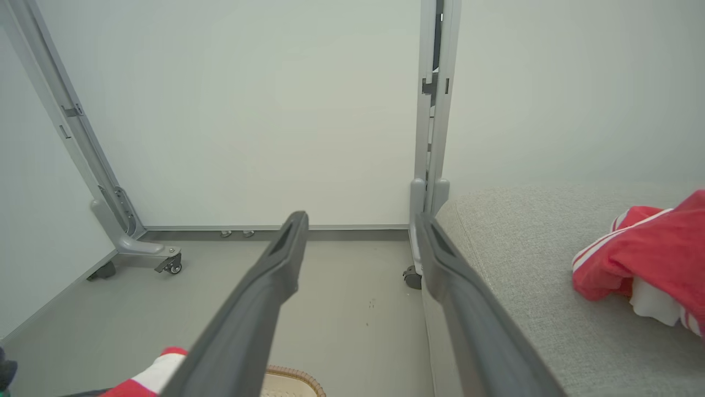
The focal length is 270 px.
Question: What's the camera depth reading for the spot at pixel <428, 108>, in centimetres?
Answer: Roughly 68.6cm.

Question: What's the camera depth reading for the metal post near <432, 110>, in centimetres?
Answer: Roughly 68.7cm.

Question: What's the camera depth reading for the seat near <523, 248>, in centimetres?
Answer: Roughly 32.7cm.

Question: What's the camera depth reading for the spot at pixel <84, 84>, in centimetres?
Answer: Roughly 72.0cm.

